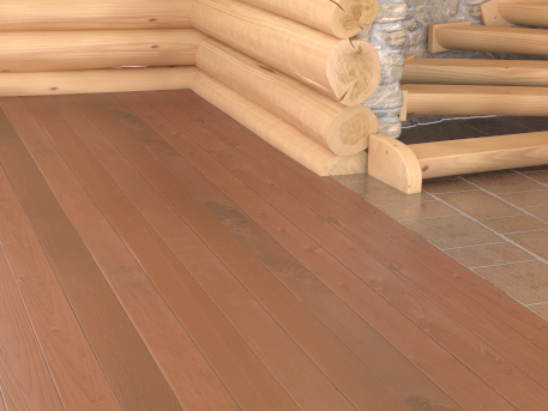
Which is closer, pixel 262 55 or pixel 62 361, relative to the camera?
pixel 62 361

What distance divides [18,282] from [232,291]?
1.00m

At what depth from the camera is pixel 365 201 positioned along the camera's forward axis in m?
6.37

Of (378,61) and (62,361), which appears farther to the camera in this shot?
(378,61)

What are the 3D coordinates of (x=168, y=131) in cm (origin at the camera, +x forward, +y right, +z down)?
(804, -78, -55)

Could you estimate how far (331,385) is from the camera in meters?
4.05

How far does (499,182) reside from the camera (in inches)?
268

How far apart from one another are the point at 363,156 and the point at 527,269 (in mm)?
1926

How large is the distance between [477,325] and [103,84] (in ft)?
18.2

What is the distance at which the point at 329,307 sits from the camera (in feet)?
15.7

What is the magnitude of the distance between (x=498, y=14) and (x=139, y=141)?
3028 mm

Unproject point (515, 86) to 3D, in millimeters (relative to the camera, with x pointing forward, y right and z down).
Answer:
(7642, 1748, -863)

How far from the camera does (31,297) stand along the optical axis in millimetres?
4887

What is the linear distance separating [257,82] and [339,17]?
1.59 meters

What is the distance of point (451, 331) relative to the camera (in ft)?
14.9

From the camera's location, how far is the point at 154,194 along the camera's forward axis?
21.2 ft

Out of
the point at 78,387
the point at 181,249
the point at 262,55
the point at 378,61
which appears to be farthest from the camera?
the point at 262,55

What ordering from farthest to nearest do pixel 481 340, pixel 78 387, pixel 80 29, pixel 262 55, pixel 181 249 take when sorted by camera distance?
1. pixel 80 29
2. pixel 262 55
3. pixel 181 249
4. pixel 481 340
5. pixel 78 387

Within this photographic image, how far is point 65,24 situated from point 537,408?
6367 mm

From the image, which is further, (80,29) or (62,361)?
(80,29)

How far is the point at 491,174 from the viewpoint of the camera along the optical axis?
7009mm

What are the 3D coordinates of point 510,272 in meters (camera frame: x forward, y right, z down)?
(5.23, 1.18, 0.33)

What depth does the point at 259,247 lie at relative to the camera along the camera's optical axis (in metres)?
5.57
